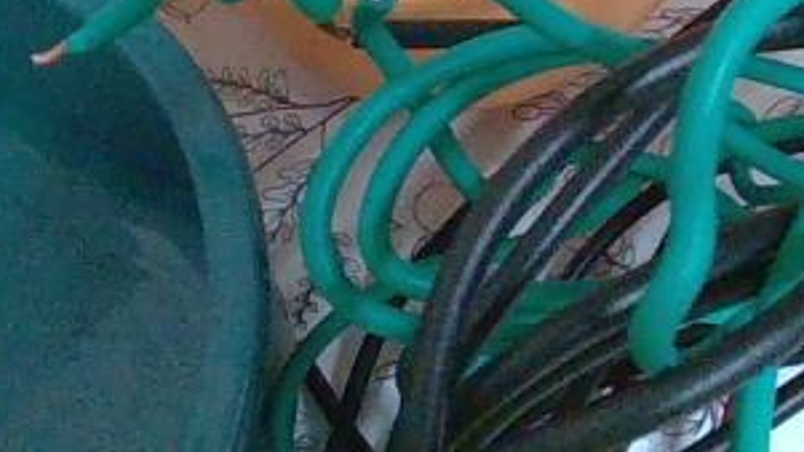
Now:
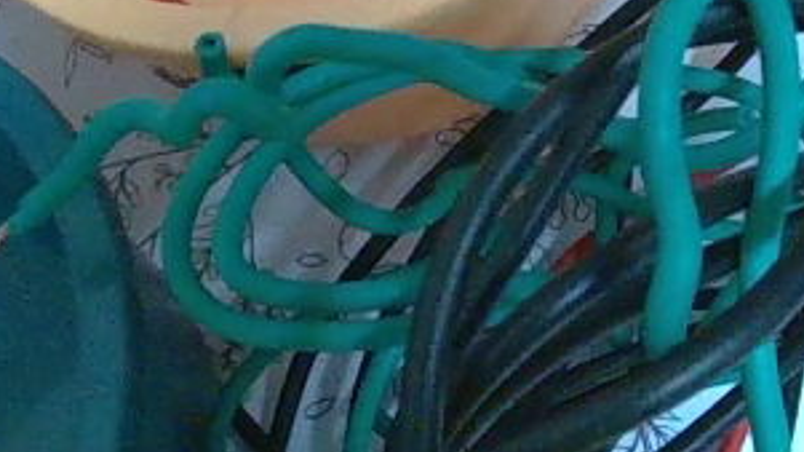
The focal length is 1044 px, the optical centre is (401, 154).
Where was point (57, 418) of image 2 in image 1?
[130, 366]
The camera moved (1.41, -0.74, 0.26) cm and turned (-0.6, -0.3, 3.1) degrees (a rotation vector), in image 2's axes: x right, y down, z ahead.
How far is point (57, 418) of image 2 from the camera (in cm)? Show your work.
Same point in image 1: (130, 366)
Lens distortion: small
With the camera's turn undone = (130, 366) rotated by (0.6, 0.3, -3.1) degrees = (148, 369)
Disparity in x = 148 - 57 = 91 px
Pixels from centre = 148 - 401 = -253 px
Depth = (focal length * move right - pixels from centre * move ahead) / disparity = (1044 * 1.41 - (-253) * 0.26) / 91 = (1472.04 - (-65.78)) / 91 = 1537.82 / 91 = 16.9 cm
